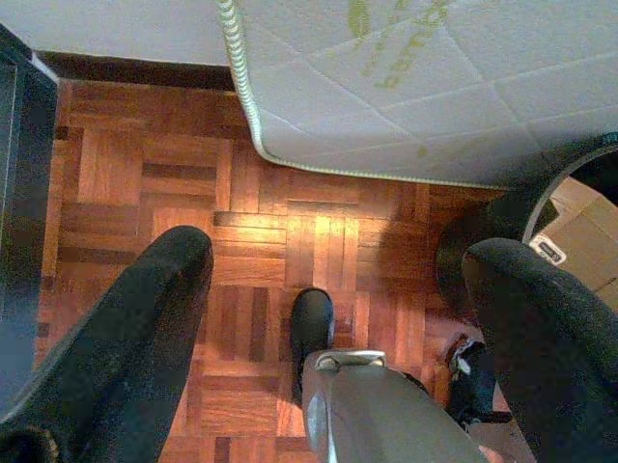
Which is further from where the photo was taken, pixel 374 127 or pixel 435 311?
pixel 435 311

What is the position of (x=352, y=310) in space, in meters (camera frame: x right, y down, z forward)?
(0.070, 0.133, 0.663)

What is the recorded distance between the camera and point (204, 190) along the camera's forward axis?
25.61 inches

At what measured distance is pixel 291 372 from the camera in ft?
2.129

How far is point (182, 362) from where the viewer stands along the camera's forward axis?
82 mm

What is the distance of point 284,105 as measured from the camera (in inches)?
14.48

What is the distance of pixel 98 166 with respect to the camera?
25.14 inches

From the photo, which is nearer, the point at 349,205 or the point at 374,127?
the point at 374,127

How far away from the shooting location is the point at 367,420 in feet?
0.762

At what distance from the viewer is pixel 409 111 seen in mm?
365

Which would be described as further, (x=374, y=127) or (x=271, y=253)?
(x=271, y=253)

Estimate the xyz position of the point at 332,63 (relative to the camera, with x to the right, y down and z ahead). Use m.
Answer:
(0.015, -0.121, 0.286)

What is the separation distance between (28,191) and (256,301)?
1.249ft

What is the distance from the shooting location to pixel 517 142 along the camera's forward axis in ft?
1.433

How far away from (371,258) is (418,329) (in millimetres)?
146

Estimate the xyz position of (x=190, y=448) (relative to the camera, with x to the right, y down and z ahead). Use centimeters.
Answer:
(-19.3, 34.8, 63.2)

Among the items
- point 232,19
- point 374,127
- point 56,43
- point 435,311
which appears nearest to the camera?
point 232,19

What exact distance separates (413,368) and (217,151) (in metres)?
0.491

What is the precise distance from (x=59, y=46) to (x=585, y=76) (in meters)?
0.645

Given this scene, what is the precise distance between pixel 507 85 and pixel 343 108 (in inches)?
5.41

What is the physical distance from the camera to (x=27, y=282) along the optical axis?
0.598m

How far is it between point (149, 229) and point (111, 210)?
0.219 ft

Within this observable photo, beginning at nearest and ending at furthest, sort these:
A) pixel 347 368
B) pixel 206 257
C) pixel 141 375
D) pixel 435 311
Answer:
pixel 141 375
pixel 206 257
pixel 347 368
pixel 435 311
